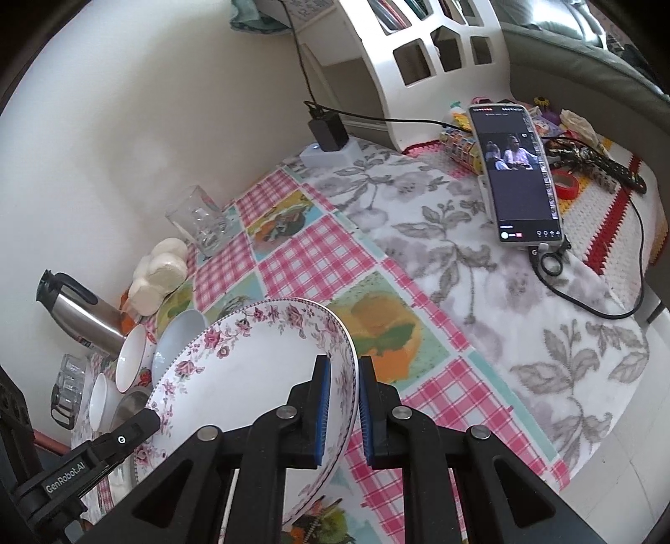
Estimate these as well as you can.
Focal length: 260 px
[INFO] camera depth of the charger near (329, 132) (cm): 35.6
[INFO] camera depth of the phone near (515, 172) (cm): 18.8
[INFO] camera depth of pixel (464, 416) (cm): 15.7
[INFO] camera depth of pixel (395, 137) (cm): 35.2
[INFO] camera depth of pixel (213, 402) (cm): 17.2
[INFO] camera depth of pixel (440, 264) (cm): 23.4
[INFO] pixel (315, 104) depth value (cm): 32.3
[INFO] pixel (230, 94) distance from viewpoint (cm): 40.6
